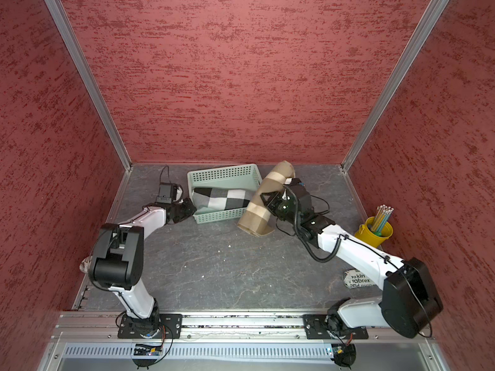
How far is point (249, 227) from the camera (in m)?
0.78
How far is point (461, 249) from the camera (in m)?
0.66
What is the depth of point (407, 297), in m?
0.42
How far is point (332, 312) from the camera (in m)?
0.67
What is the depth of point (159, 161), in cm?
128.5
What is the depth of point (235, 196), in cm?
99.9
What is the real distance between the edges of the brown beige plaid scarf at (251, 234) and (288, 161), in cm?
32.1
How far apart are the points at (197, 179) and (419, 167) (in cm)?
88.6
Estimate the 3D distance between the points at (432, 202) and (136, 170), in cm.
125.8
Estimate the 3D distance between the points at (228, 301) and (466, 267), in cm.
71.3
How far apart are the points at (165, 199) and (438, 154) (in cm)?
89.5
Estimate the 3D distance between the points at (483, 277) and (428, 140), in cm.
42.8
